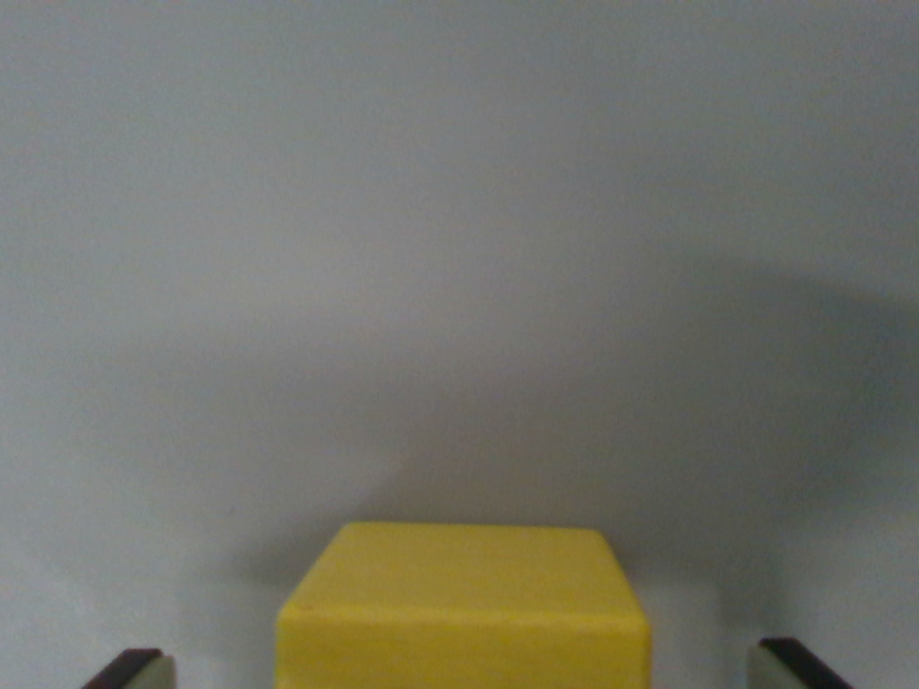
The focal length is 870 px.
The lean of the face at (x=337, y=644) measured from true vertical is 84 degrees.
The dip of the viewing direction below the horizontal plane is 85 degrees.
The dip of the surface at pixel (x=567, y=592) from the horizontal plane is 88 degrees.
